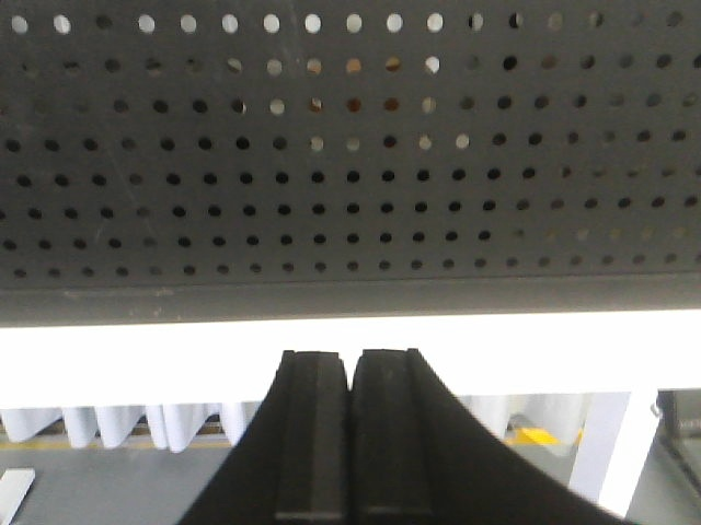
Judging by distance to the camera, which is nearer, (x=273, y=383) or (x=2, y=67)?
(x=273, y=383)

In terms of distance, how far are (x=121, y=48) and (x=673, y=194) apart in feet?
0.832

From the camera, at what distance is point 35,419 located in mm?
1252

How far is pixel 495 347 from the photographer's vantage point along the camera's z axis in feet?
0.913

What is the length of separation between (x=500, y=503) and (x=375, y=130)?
0.191 metres

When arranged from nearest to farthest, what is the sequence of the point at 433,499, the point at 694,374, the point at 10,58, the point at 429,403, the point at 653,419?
the point at 433,499
the point at 429,403
the point at 10,58
the point at 694,374
the point at 653,419

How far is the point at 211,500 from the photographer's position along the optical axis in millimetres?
69

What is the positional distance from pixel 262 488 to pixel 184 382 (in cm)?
21.4

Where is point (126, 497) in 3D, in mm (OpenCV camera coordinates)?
(-471, 530, 1152)

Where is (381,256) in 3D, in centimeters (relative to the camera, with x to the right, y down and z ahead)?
(1.6, 0.5, 26.9)

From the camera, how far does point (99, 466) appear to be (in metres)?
1.220

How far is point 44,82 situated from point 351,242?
0.148m

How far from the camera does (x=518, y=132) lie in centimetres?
24.0

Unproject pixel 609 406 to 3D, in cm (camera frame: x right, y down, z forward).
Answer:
(31.7, 19.6, 66.7)

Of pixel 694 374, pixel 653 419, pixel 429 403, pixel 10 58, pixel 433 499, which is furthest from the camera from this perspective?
pixel 653 419

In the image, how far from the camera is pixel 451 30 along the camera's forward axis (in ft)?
0.719

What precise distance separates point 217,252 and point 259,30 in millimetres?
105

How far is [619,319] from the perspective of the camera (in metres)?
0.288

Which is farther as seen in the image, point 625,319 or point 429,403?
point 625,319

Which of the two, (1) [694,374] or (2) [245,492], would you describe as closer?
(2) [245,492]

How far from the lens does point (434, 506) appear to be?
0.223 feet

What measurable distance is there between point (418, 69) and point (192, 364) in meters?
0.178

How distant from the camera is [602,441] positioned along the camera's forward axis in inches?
27.62
